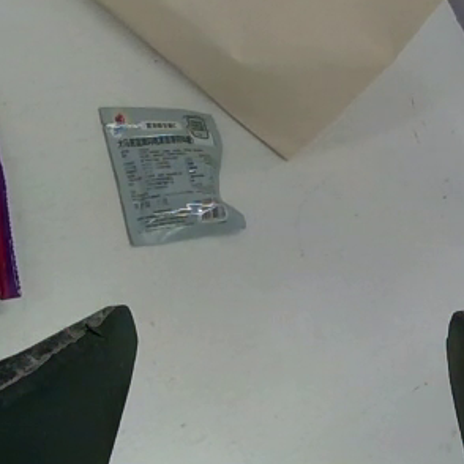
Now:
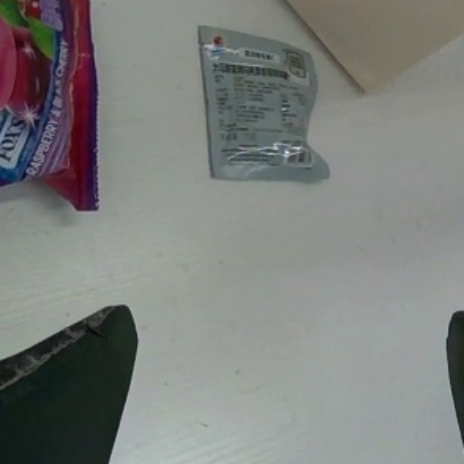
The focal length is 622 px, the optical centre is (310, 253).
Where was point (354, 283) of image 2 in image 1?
[286, 321]
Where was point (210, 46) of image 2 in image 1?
[113, 125]
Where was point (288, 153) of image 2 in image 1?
[201, 211]
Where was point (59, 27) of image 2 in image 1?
out of view
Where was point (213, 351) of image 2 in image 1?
[156, 409]
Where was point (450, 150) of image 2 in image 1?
[362, 180]
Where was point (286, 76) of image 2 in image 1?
[189, 140]
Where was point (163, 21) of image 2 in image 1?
[63, 109]
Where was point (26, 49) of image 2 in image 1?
out of view
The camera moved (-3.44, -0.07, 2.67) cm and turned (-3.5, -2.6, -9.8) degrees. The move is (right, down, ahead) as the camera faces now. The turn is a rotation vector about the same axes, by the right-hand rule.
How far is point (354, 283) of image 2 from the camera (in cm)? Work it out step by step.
Same point in image 1: (286, 321)
Lens distortion: small
Without the rotation = (286, 321) rotated by (3.5, 2.6, 9.8) degrees = (306, 280)
Shift in x = 306 - 354 = -48 px
Pixels from centre = 306 - 310 = -4 px
Depth = (focal length * move right - pixels from centre * move ahead) / shift = (622 * (-3.44) - (-4) * 2.67) / (-48) = (-2139.68 - (-10.68)) / (-48) = -2129 / (-48) = 44.4 cm
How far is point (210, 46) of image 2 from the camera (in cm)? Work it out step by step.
Same point in image 1: (113, 125)
Lens distortion: small
Without the rotation = (113, 125) rotated by (3.5, 2.6, 9.8) degrees = (168, 57)
Shift in x = 168 - 210 = -42 px
Pixels from centre = 168 - 310 = -142 px
Depth = (focal length * move right - pixels from centre * move ahead) / shift = (622 * (-3.44) - (-142) * 2.67) / (-42) = (-2139.68 - (-379.14)) / (-42) = -1760.54 / (-42) = 41.9 cm
